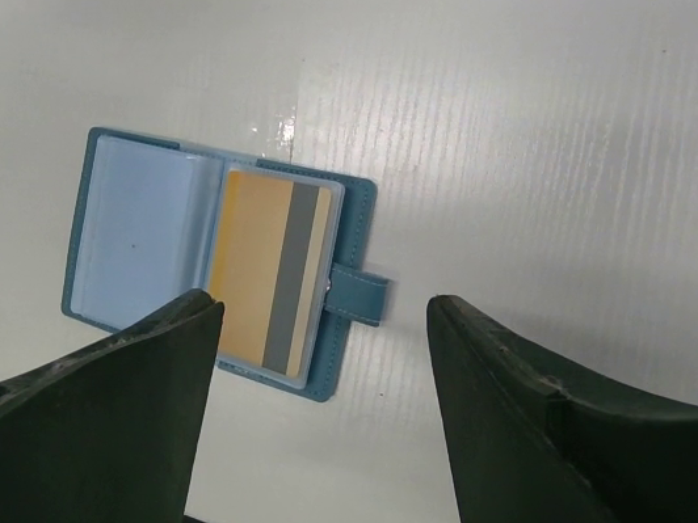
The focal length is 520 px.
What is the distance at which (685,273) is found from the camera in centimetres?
20.2

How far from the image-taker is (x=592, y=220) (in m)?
0.21

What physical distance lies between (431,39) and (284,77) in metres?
0.07

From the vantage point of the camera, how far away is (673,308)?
0.670 feet

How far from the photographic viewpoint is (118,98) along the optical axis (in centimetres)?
26.1

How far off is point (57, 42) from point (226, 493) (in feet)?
0.84

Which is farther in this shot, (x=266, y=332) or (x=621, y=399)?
(x=266, y=332)

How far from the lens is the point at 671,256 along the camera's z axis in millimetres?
203

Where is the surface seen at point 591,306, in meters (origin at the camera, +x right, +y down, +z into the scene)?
(0.097, 0.018, 0.211)

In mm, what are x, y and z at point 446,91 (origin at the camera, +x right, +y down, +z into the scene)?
(42, -73, 220)

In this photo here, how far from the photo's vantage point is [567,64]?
207mm

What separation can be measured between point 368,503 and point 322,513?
0.078ft

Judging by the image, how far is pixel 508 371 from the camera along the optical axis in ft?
0.29

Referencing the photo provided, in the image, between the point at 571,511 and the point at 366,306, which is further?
the point at 366,306

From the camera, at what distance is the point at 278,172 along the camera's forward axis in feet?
0.77

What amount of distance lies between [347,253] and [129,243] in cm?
11.3

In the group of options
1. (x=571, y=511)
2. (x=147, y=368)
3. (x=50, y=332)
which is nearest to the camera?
(x=571, y=511)
